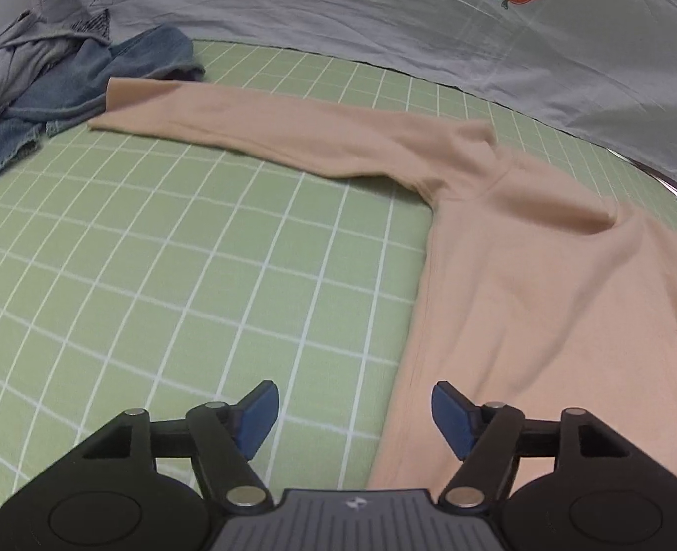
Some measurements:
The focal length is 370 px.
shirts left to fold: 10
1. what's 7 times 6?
it's 42
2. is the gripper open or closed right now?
it's open
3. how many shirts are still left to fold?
10 shirts
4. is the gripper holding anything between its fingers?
no, there's nothing gripped between its fingers.
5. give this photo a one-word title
laundry
6. which is nearer, the spot at pixel [89, 346] or the green grid mat near [157, 262]
Format: JSON
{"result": "spot at pixel [89, 346]"}
